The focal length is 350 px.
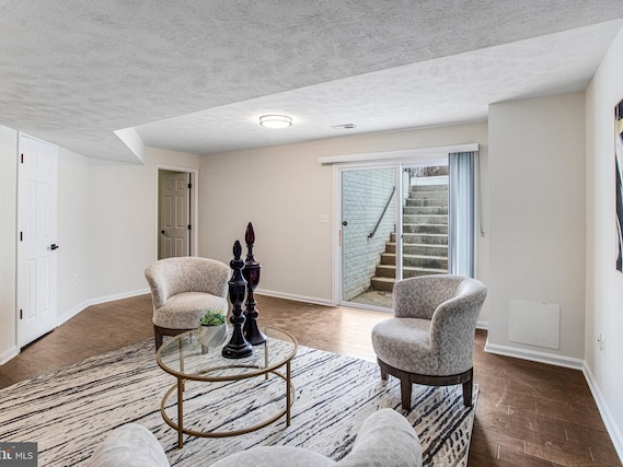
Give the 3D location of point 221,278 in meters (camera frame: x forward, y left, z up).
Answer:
(3.52, 0.90, -0.45)

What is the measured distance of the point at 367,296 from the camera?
510 centimetres

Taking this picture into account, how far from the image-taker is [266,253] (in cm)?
568

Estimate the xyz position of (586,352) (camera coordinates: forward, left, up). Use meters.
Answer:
(2.90, -2.26, -0.98)

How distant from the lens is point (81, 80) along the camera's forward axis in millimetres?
2092

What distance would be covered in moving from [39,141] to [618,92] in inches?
191

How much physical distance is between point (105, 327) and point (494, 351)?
13.4 feet

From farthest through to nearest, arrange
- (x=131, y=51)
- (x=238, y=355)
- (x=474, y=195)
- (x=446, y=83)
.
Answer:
(x=474, y=195) > (x=446, y=83) > (x=238, y=355) > (x=131, y=51)

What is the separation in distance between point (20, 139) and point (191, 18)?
2.90 m

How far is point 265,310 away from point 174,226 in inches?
111

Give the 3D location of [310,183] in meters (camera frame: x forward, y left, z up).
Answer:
(5.22, 0.02, 0.75)

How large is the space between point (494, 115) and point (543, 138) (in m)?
0.47

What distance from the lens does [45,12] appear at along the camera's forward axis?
139 centimetres

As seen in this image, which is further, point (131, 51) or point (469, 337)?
point (469, 337)

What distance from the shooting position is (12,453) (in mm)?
1823

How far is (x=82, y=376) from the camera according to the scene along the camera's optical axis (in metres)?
2.74

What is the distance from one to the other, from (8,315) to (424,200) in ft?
15.9

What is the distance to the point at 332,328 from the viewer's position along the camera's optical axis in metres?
4.02

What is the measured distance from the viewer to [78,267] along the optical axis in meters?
4.66

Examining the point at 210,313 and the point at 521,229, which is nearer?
the point at 210,313

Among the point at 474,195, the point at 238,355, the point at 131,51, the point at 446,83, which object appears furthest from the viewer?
the point at 474,195

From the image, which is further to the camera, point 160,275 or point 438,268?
point 438,268

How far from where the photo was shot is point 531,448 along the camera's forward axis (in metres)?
1.91
